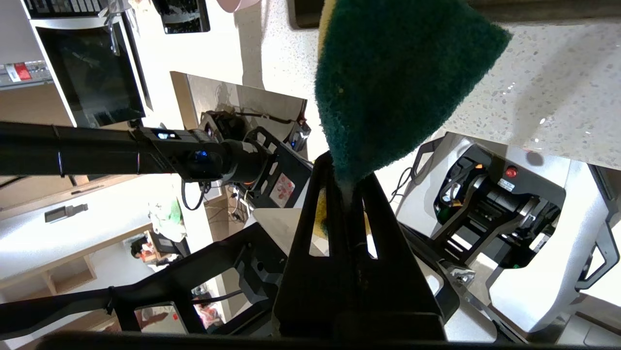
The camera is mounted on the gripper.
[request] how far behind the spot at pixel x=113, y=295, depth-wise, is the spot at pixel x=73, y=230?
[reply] approx. 2.495 metres
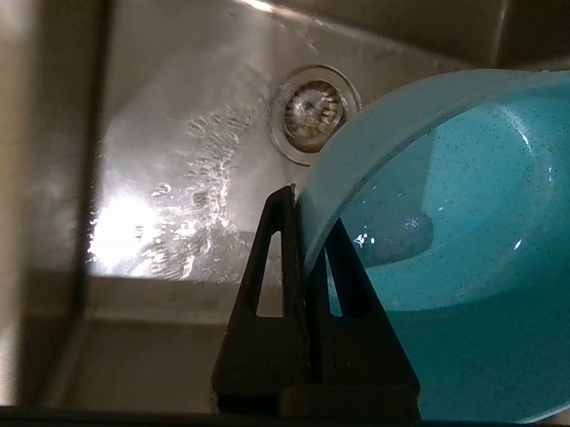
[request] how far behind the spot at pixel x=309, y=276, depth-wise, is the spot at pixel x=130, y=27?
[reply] approx. 0.271 metres
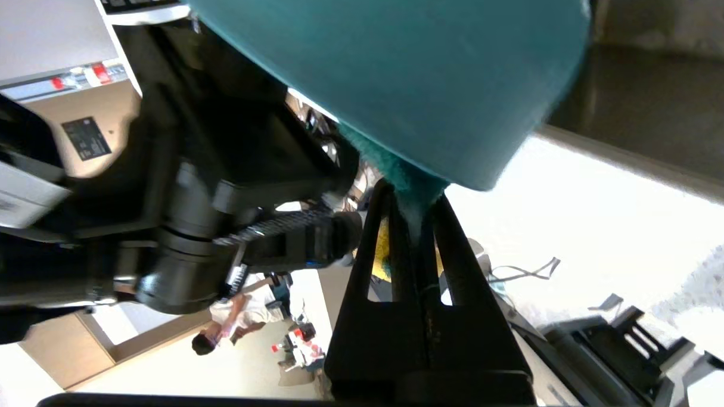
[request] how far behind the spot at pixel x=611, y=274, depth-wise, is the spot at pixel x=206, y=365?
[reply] approx. 3.116 metres
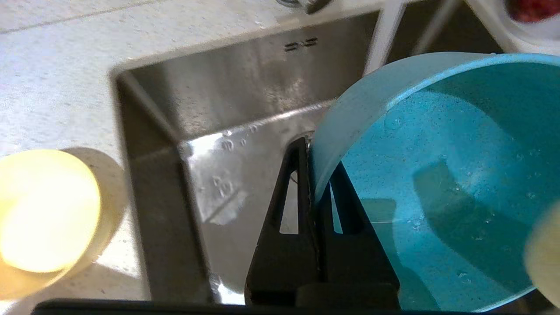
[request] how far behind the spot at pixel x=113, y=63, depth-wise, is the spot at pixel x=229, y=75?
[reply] approx. 0.067 metres
